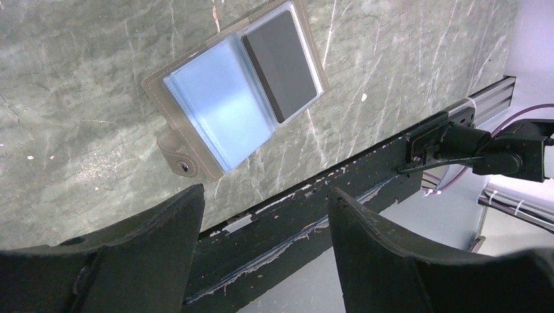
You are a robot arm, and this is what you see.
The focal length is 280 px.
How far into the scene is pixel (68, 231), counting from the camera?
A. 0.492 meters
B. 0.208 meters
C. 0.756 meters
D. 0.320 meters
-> B. 0.208 meters
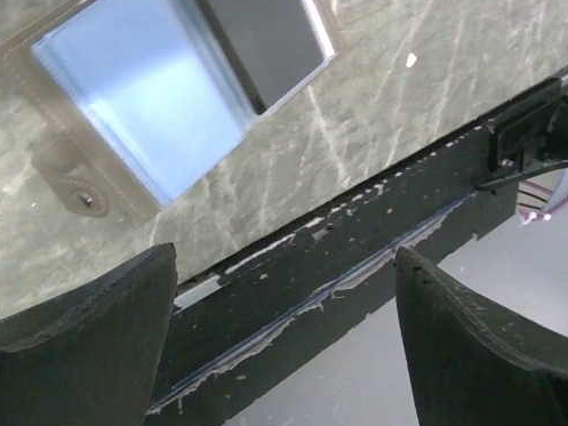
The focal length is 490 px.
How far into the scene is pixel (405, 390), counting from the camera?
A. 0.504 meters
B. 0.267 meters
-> A. 0.504 meters
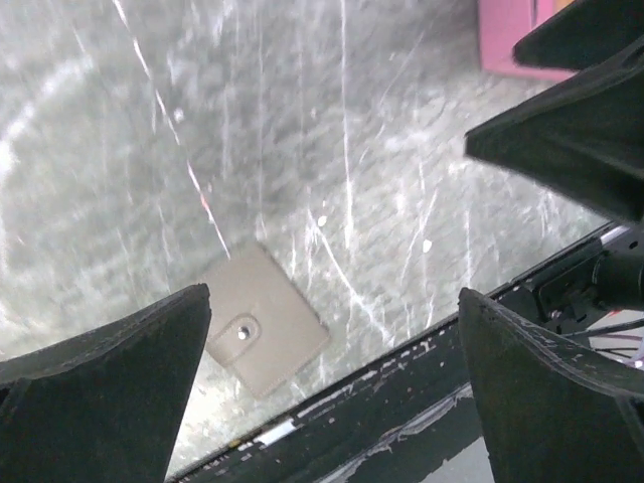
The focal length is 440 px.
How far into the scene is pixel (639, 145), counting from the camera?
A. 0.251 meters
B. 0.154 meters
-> B. 0.154 meters
